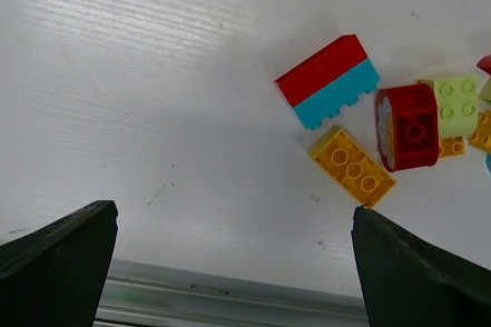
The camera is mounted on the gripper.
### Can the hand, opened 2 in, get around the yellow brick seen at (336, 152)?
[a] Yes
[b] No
a

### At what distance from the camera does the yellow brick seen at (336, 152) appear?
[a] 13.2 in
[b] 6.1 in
a

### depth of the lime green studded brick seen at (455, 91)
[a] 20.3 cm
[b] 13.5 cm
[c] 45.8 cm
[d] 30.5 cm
d

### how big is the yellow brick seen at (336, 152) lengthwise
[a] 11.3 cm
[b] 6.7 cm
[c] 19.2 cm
b

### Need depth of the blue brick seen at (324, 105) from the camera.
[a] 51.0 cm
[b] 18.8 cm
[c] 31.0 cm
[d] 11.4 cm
c

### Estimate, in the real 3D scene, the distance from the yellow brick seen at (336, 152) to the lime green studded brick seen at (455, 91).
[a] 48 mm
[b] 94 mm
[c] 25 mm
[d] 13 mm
b

